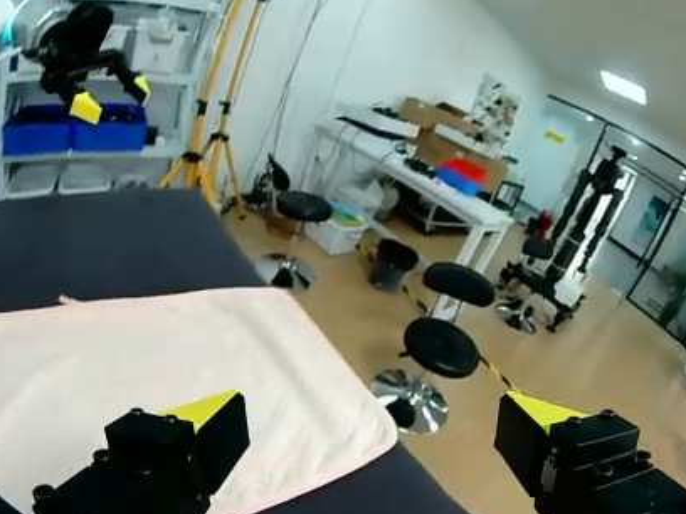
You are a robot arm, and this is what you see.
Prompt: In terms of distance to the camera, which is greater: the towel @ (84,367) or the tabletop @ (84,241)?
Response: The tabletop.

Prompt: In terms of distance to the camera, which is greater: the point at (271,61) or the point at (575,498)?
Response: The point at (271,61).

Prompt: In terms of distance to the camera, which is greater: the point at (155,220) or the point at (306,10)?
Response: The point at (306,10).

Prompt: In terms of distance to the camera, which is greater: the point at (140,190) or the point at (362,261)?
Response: The point at (362,261).

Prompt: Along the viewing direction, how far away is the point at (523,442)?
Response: About 8.2 cm.

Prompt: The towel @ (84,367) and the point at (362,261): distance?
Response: About 222.7 cm.

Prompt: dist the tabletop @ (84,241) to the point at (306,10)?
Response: About 248.0 cm.

